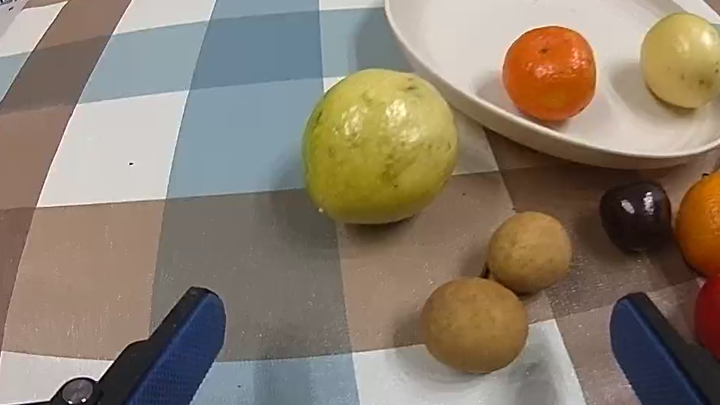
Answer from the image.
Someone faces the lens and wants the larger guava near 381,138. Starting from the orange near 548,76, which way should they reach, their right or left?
right

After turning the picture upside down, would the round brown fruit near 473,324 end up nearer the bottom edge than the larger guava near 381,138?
no

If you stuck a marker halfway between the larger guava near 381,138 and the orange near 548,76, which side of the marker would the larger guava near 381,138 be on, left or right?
left

